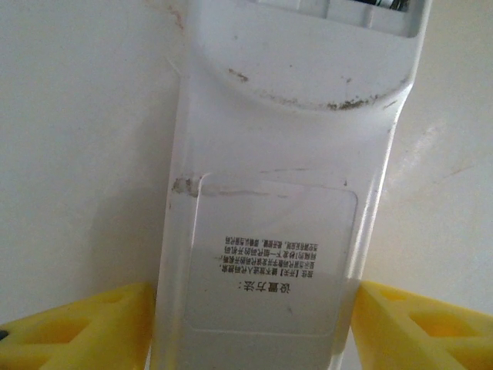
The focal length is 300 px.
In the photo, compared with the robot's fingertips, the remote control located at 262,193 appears higher.
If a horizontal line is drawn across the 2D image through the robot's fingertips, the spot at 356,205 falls above it.
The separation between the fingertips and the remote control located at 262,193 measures 4.0 cm.
